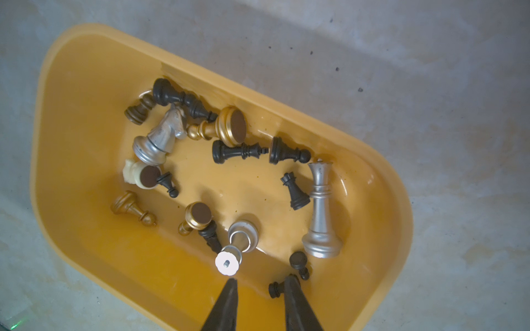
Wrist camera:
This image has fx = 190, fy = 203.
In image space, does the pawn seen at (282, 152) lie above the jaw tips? Yes.
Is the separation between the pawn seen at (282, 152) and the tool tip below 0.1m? Yes.
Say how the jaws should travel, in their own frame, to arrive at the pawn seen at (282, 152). 0.015m to the right, then 0.035m up, then 0.077m forward.
